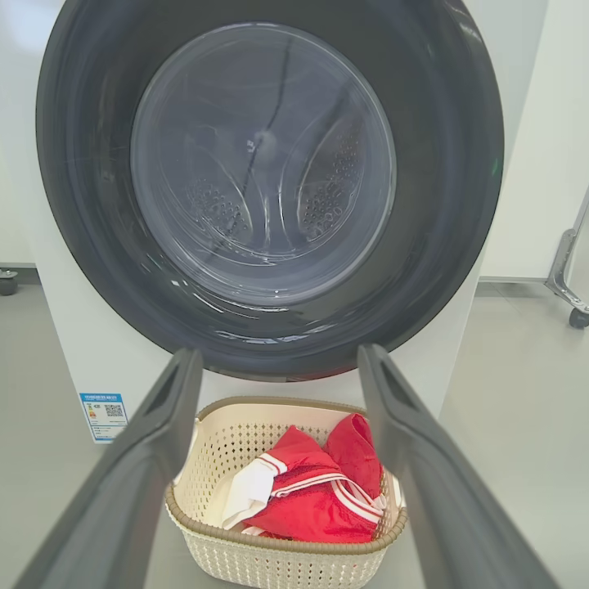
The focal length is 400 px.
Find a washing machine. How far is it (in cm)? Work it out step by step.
Location: (253, 141)
Endpoints: (25, 222), (499, 183)
Apparent size = √((499 − 25)² + (222 − 183)²) = 476 px
True size ≈ 52.5 cm
Distance = focal length × true size ÷ apparent size = 400 × 52.5 ÷ 476 = 44.1 cm
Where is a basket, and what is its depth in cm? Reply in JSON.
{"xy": [242, 424], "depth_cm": 58.2}
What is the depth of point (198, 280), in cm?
52.4
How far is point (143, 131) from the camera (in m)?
0.456
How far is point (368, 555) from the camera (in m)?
0.407
